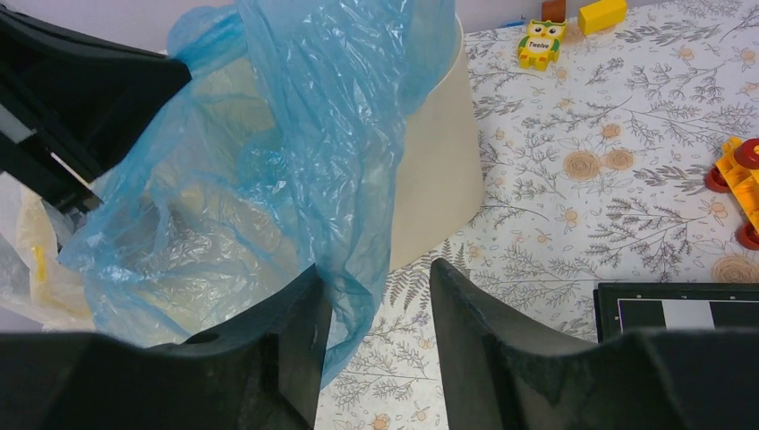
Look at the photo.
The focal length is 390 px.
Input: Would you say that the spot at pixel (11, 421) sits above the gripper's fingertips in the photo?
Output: No.
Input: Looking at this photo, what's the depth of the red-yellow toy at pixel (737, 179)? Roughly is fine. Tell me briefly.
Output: Close to 0.38m.
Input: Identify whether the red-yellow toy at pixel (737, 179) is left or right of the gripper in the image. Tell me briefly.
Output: Right for the red-yellow toy at pixel (737, 179).
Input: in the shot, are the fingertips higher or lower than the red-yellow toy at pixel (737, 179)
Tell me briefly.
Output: The fingertips are lower in the shot.
